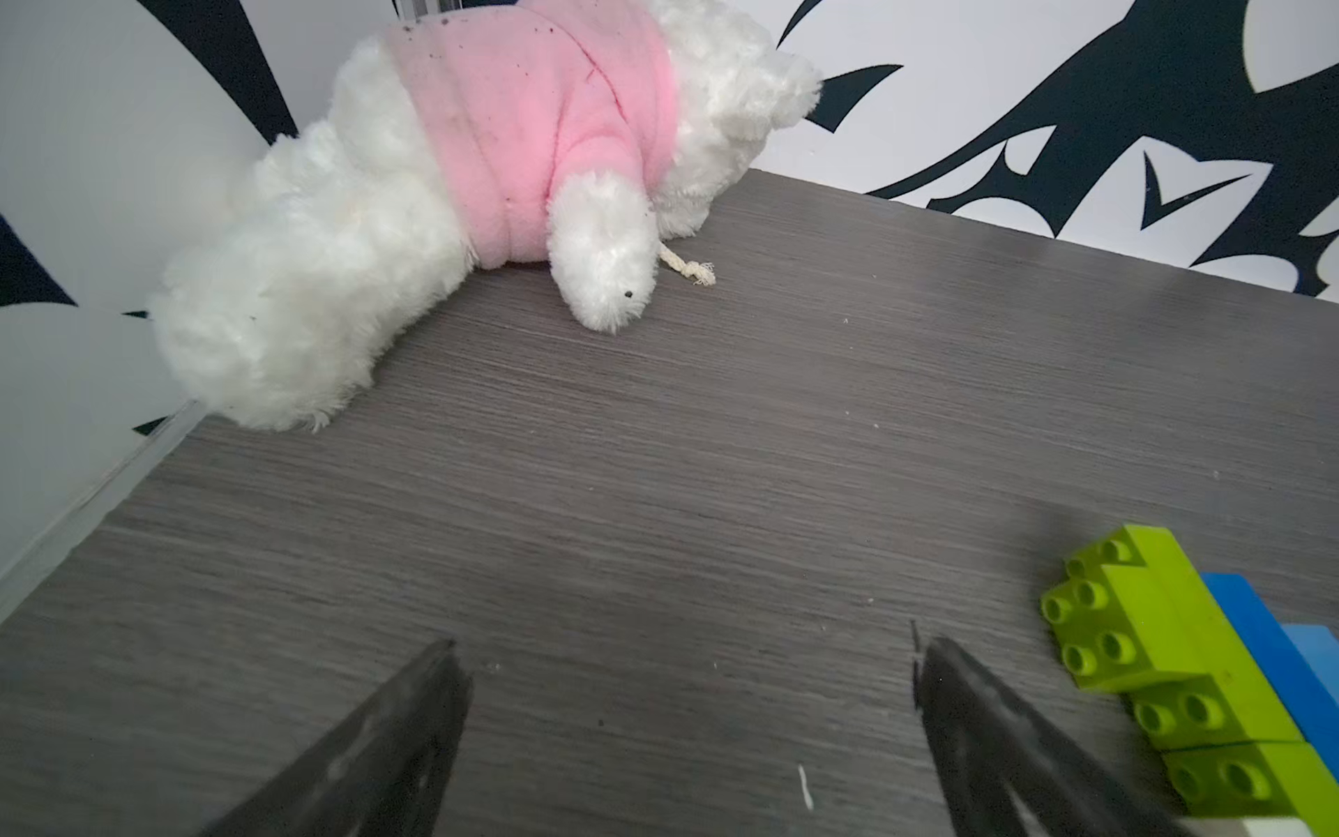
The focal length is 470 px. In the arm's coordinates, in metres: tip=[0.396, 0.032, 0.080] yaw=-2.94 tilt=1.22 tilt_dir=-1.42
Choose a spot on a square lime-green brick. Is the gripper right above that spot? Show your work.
Square lime-green brick: at (1151, 643)
Spot straight below the gripper: (652, 732)
Gap right in the picture: about 0.160 m
Gap up in the picture: about 0.021 m
Picture right, in the arm's axes = (cos(yaw), sin(yaw)) = (cos(-2.94), sin(-2.94)) = (-0.980, -0.200)
Picture up, in the arm's axes = (-sin(yaw), cos(yaw)) = (0.200, -0.980)
Move = gap right * picture right + gap up * picture up = 0.160 * (-0.980, -0.200) + 0.021 * (0.200, -0.980) = (-0.153, -0.053) m
Target = tip + move = (0.396, 0.032) + (-0.153, -0.053) = (0.243, -0.021) m
Length of the move = sqrt((-0.153)^2 + (-0.053)^2) = 0.162 m
Lined up (within 0.02 m)? 0.162 >= 0.02, so no
